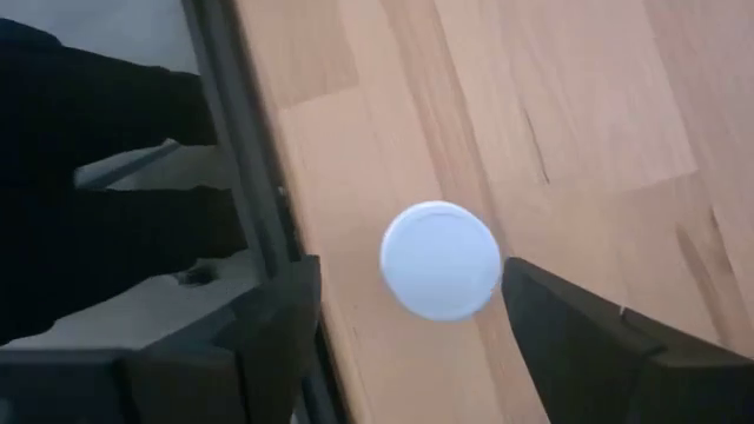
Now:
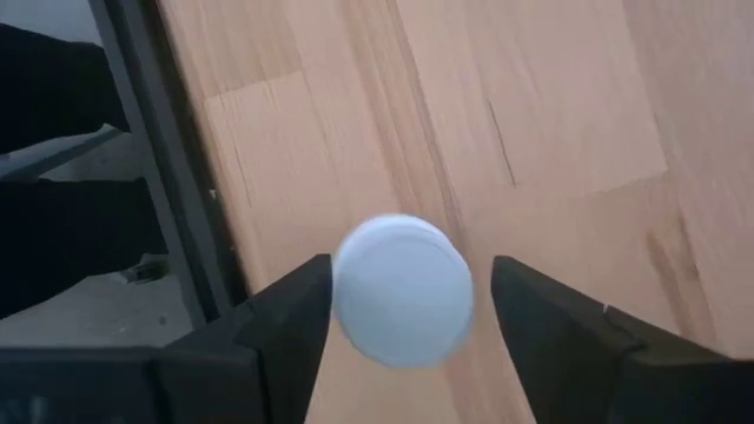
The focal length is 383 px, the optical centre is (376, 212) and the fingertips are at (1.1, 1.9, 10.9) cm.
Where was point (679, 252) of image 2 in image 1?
[710, 247]
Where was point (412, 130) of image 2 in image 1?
[455, 134]
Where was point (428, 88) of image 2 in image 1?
[469, 98]
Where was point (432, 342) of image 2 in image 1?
[465, 301]
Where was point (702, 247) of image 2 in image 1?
[734, 242]
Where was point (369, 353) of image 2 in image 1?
[411, 310]
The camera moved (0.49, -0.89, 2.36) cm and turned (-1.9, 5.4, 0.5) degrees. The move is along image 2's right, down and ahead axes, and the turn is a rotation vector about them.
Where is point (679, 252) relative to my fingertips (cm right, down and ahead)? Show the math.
In image 1: (710, 247)
Lens distortion: small
Without the rotation = (710, 247) rotated by (1.9, -5.4, -0.5) degrees = (651, 230)
Shift in x = 651 - 679 = -28 px
Pixels from centre = 651 - 376 = 275 px
Depth = (focal length * move right - pixels from centre * move ahead) / shift = (383 * 0.49 - 275 * 2.36) / (-28) = (187.67 - 649) / (-28) = -461.33 / (-28) = 16.5 cm
Right of the camera ~ 13.2 cm
Down from the camera ~ 1.8 cm
From the fingertips = (right, down, depth) - fingertips = (13.2, 1.8, 16.5) - (1.1, 1.9, 10.9) = (12.1, -0.1, 5.6) cm
Would the fingertips close on that exact spot? no
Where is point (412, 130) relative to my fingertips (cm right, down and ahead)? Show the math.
In image 1: (455, 134)
Lens distortion: small
Without the rotation = (455, 134) rotated by (1.9, -5.4, -0.5) degrees = (418, 121)
Shift in y = 121 - 130 = -9 px, too small to triangulate
Estimated depth ~ 16.4 cm
Right of the camera = (x - centre x) * depth / focal length = (412 - 376) * 16.4 / 383 = 1.5 cm
Down from the camera = (y - centre y) * depth / focal length = (130 - 212) * 16.4 / 383 = -3.5 cm
From the fingertips = (right, down, depth) - fingertips = (1.5, -3.5, 16.4) - (1.1, 1.9, 10.9) = (0.4, -5.4, 5.5) cm
Would the fingertips close on that exact spot? no
